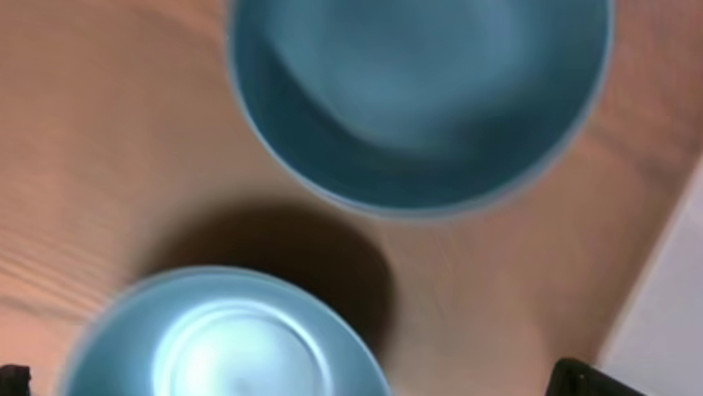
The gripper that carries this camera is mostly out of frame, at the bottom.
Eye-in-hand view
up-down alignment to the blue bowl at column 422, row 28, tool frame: up by 2.9 cm
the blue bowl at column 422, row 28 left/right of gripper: right
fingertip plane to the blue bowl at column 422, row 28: 23.7 cm
